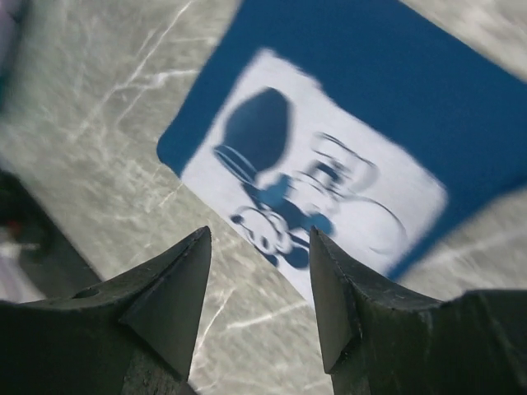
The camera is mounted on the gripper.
Horizontally, relative to the blue cloth at x=440, y=102, is the blue t-shirt at x=341, y=117 left or right in the picture?

left

moving the gripper 7.3 centimeters forward: do the fingertips end up past the blue cloth at x=440, y=102? Yes or no?

no

